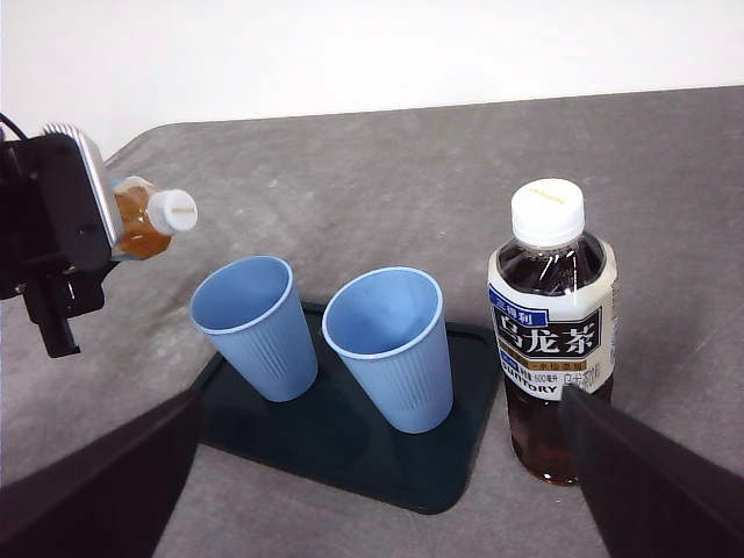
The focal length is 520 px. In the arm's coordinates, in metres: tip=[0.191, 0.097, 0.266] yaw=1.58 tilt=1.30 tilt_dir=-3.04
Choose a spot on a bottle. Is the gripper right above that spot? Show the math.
Bottle: pixel (553, 273)
Going straight down, the gripper lands: below the picture
Gap right in the picture: about 0.059 m
Gap up in the picture: about 0.104 m
Picture right, in the arm's axes = (cos(yaw), sin(yaw)) = (cos(1.58), sin(1.58)) = (-0.009, 1.000)
Picture up, in the arm's axes = (-sin(yaw), cos(yaw)) = (-1.000, -0.009)
Move = gap right * picture right + gap up * picture up = 0.059 * (-0.009, 1.000) + 0.104 * (-1.000, -0.009) = (-0.105, 0.058) m
Goal = tip + move = (0.191, 0.097) + (-0.105, 0.058) = (0.086, 0.155) m
Length of the move = sqrt((-0.105)^2 + 0.058^2) = 0.120 m
Lined up (within 0.02 m)? 0.120 >= 0.02, so no
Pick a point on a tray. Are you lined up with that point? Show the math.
Tray: pixel (329, 436)
Going straight down, the gripper lands: below the picture
Gap right in the picture: about -0.110 m
Gap up in the picture: about 0.161 m
Picture right, in the arm's axes = (cos(yaw), sin(yaw)) = (cos(1.58), sin(1.58)) = (-0.009, 1.000)
Picture up, in the arm's axes = (-sin(yaw), cos(yaw)) = (-1.000, -0.009)
Move = gap right * picture right + gap up * picture up = -0.110 * (-0.009, 1.000) + 0.161 * (-1.000, -0.009) = (-0.160, -0.111) m
Goal = tip + move = (0.191, 0.097) + (-0.160, -0.111) = (0.031, -0.014) m
Length of the move = sqrt((-0.160)^2 + (-0.111)^2) = 0.195 m
Lined up (within 0.02 m)? 0.195 >= 0.02, so no
